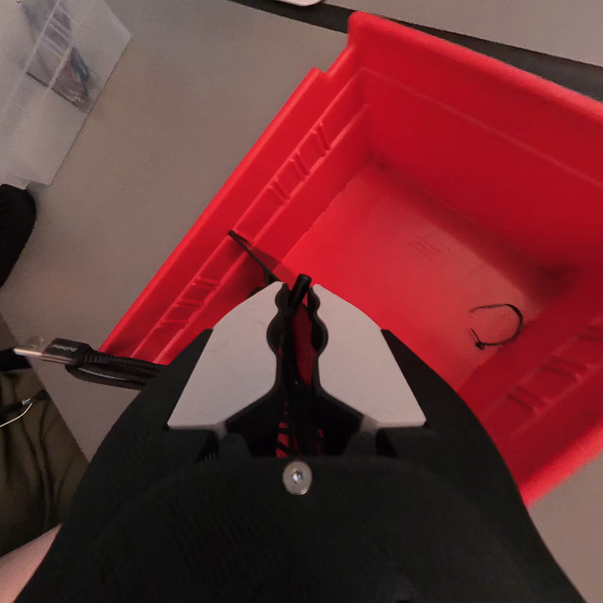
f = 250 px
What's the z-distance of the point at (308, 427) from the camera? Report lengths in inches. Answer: 6.8 inches
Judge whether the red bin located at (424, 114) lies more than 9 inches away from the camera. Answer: No
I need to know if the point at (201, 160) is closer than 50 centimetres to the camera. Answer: Yes
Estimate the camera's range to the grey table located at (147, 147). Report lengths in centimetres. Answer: 34.5 centimetres
